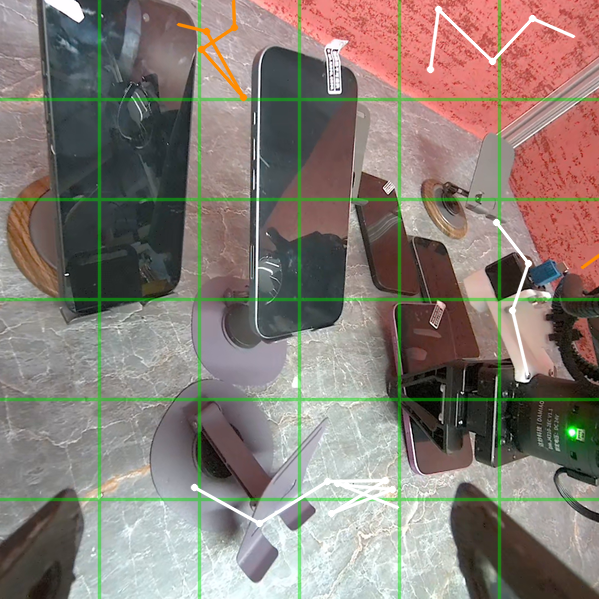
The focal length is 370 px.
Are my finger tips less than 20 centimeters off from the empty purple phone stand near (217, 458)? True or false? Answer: true
